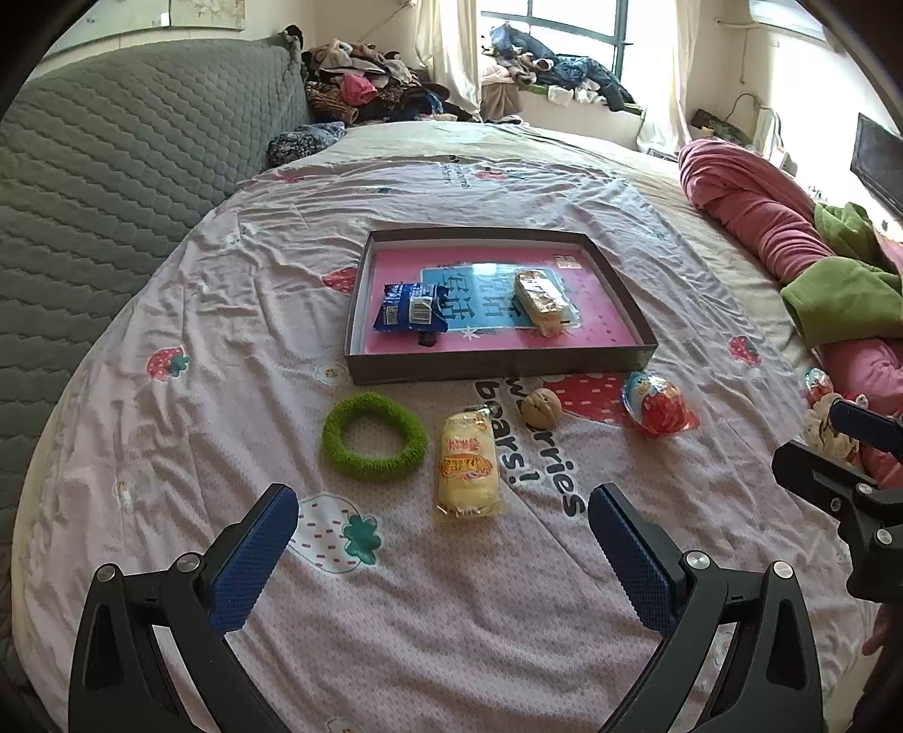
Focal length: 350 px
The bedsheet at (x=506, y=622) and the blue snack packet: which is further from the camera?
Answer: The blue snack packet
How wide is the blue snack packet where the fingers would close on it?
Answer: Approximately 58 mm
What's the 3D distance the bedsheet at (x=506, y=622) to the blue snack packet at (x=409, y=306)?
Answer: Approximately 281 mm
